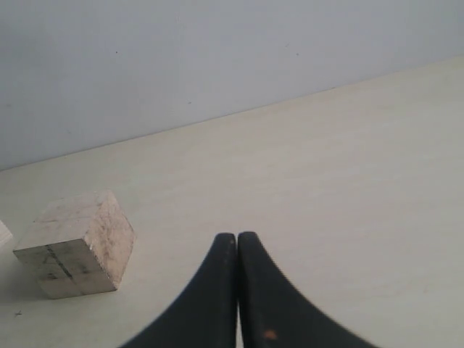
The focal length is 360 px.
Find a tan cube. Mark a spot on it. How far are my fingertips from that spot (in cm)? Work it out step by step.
Where the fingertips would meet: at (235, 260), depth: about 12.0 cm
Tan cube: at (76, 248), depth: about 35.0 cm
Ahead = object depth - fingertip depth = 35.0 - 12.0 = 23.0 cm
Right of the fingertips: about -15.2 cm
Down from the fingertips: about 5.2 cm
Straight-line distance = sqrt(ahead^2 + right^2 + down^2) = sqrt(23.0^2 + (-15.2)^2 + 5.2^2) = 28.1 cm
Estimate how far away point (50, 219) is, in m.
0.39
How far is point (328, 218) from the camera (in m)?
0.39
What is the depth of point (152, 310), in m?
0.35
